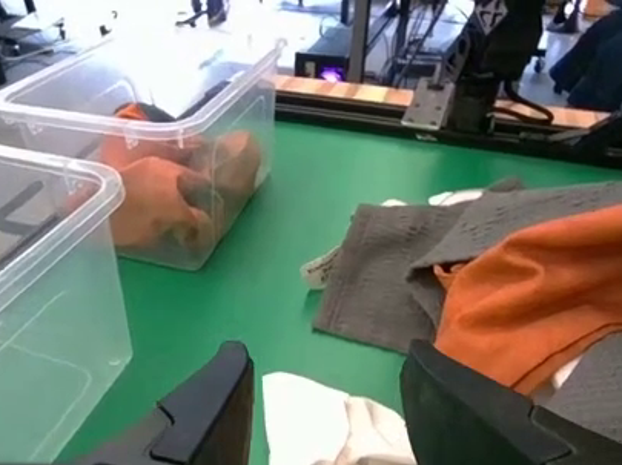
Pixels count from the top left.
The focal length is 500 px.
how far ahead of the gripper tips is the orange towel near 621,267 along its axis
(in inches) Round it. Approx. 5 in.
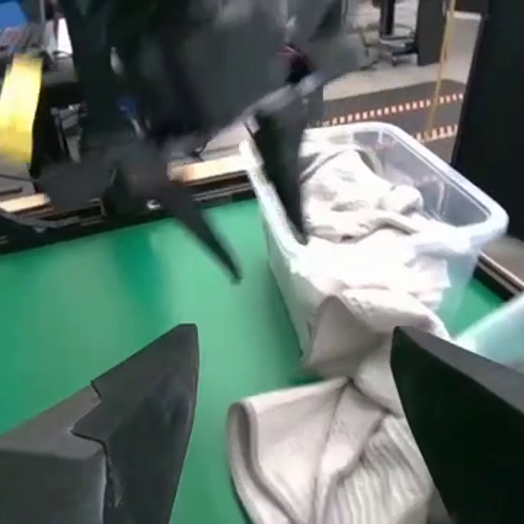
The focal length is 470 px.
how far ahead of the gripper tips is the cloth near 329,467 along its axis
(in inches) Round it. Approx. 7 in.
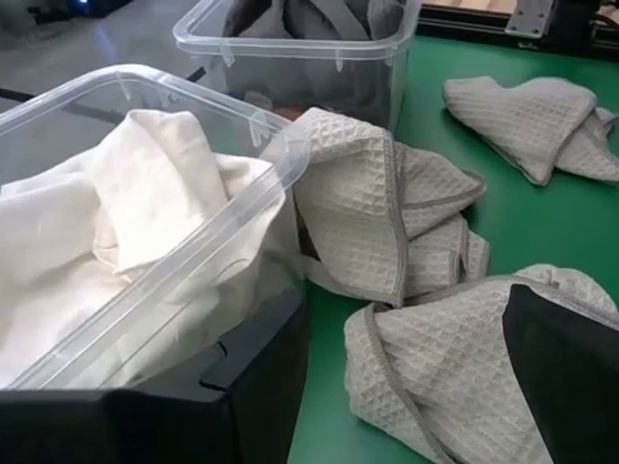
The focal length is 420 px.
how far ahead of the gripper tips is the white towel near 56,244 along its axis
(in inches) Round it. Approx. 5 in.
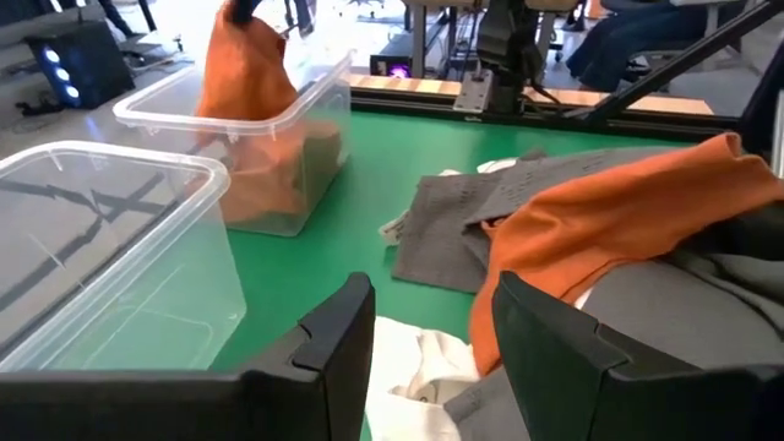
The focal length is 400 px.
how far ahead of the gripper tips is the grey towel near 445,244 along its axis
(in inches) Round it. Approx. 11 in.
